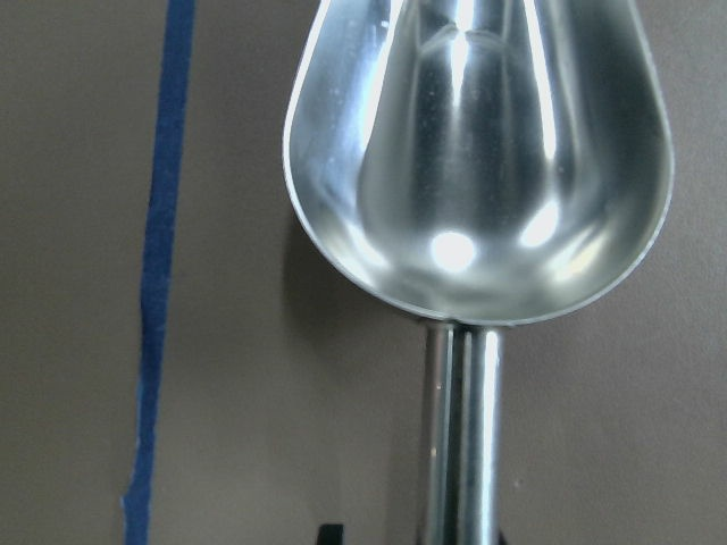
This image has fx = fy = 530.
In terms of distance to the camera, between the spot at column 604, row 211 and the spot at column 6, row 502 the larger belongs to the spot at column 6, row 502.
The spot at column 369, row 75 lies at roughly 15 centimetres from the camera.
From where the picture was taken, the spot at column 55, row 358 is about 18 centimetres away.
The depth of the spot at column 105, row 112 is 18 centimetres.
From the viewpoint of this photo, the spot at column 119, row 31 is 18 centimetres away.
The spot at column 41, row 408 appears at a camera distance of 17 centimetres.
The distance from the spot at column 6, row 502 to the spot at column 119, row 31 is 16 centimetres.
